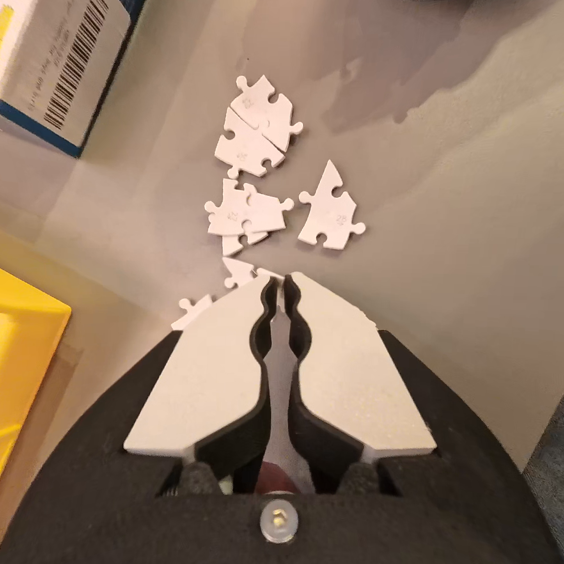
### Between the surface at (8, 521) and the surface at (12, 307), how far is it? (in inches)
5.9 inches

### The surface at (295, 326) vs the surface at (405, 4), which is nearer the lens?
The surface at (295, 326)

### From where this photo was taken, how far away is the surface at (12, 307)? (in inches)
5.0 inches

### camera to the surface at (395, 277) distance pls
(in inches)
6.1 inches

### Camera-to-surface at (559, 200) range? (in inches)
5.7 inches

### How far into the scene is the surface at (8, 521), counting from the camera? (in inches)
7.0 inches

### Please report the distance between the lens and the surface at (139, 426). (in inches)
2.6 inches

